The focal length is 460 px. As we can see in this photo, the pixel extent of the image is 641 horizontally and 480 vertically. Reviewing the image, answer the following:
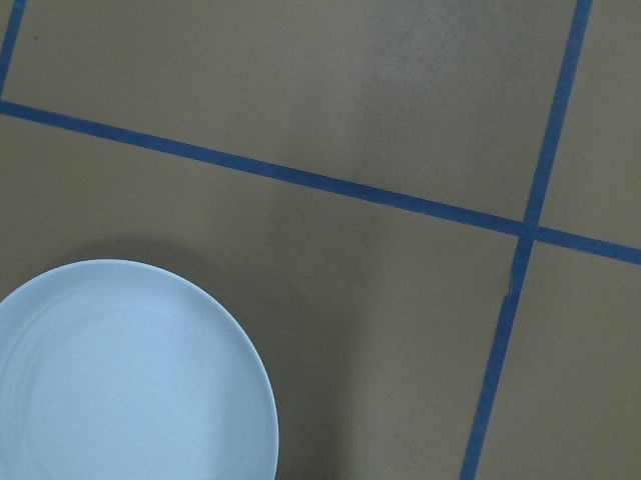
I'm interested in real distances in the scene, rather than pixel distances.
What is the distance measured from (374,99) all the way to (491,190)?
0.100 meters

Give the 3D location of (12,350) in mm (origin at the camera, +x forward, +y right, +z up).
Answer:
(320, -214, -78)

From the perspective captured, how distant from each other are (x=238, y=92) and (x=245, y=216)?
0.088 m

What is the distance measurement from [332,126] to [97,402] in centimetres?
25.1

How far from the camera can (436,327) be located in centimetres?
30.9

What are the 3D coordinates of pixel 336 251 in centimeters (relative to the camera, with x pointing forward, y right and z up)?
(31.7, 1.0, -0.9)

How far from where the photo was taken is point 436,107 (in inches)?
12.35

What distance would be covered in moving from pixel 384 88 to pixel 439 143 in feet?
0.175

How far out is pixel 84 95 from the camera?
33.6 cm

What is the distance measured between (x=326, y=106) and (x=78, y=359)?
0.247 m

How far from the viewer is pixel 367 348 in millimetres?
313

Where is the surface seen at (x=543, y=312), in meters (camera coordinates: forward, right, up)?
(0.303, 0.145, -0.049)

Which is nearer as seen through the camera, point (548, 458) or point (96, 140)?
point (548, 458)

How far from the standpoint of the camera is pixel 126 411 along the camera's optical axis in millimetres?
319

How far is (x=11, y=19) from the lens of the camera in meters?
0.344

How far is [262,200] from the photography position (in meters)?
0.322

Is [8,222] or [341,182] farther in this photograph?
[8,222]

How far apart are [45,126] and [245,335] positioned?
0.215m

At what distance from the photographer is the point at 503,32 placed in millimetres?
311

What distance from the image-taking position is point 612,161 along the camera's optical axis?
302mm
